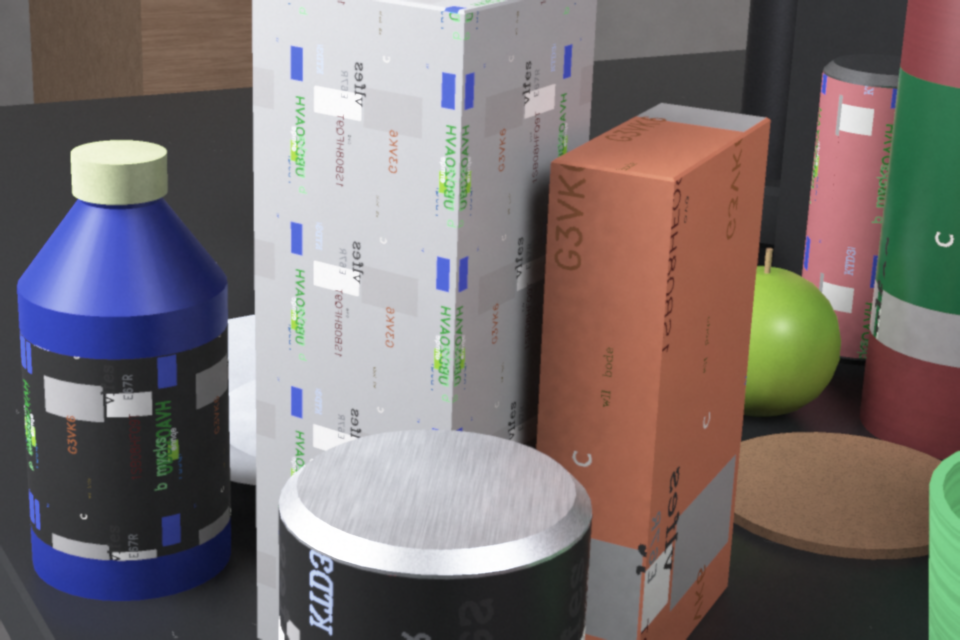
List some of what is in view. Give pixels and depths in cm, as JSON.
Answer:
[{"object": "bottle", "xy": [125, 388], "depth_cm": 56.2}, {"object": "box", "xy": [653, 354], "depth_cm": 50.1}]

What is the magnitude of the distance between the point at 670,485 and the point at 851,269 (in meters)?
0.297

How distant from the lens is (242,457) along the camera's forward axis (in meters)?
0.677

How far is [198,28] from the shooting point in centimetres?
191.0

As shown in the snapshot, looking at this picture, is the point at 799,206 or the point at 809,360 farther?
the point at 799,206

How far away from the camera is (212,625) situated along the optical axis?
1.886 feet

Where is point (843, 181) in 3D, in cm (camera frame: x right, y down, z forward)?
(16.0, -6.1, 78.7)

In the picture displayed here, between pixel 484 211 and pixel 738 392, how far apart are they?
132mm

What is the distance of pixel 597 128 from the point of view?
48.13 inches

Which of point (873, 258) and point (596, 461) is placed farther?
point (873, 258)

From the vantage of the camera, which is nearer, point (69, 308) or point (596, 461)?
point (596, 461)

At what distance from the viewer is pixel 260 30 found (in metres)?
0.499

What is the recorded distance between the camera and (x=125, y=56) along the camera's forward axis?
1.945 m

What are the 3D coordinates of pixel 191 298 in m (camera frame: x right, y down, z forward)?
(-0.091, -0.007, 0.566)

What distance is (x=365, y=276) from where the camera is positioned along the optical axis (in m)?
0.502

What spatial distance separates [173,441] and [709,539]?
0.577ft

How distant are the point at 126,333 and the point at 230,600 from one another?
99 millimetres

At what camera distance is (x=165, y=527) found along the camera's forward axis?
583 mm
